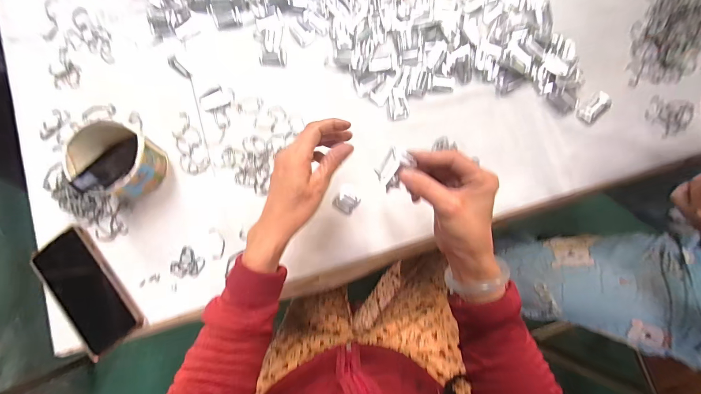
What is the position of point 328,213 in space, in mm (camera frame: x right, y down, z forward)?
(-31, 23, 449)

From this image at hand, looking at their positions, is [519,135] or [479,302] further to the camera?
[519,135]

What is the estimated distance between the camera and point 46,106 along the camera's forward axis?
455mm

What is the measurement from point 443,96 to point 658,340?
0.535 metres

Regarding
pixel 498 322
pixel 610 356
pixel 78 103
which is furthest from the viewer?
pixel 610 356

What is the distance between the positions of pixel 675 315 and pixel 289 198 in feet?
2.022

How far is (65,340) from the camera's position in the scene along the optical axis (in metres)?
0.418

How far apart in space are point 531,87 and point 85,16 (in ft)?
2.252

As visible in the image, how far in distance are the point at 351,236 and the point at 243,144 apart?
0.678ft

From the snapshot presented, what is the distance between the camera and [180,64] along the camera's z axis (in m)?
0.465

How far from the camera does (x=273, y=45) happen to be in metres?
0.476

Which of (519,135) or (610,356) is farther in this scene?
(610,356)

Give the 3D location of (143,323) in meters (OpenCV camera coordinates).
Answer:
(-0.277, 0.169, 0.416)

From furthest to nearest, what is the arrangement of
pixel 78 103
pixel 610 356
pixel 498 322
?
pixel 610 356, pixel 78 103, pixel 498 322

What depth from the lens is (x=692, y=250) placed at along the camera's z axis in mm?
522

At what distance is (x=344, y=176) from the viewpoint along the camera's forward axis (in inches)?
18.06

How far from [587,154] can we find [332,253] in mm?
409

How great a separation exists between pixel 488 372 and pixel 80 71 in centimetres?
68.1

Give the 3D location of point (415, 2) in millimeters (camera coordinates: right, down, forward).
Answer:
(101, -303, 485)

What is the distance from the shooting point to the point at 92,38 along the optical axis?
47.2cm

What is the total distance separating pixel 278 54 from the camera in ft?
1.539

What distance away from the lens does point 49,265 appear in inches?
16.54

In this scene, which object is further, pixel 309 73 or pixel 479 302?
pixel 309 73
